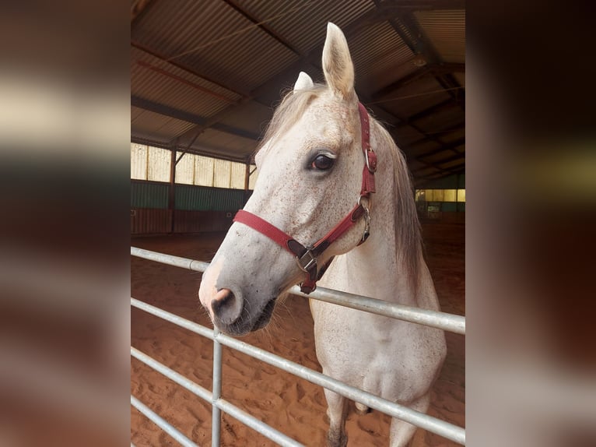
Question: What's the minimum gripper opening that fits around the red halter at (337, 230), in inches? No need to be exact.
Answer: 11

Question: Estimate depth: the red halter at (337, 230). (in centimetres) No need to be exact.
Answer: 82

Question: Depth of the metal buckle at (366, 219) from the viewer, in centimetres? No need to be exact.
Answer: 86

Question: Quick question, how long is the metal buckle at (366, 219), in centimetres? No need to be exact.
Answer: 10

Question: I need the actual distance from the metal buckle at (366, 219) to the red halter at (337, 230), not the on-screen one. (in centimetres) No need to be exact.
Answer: 8

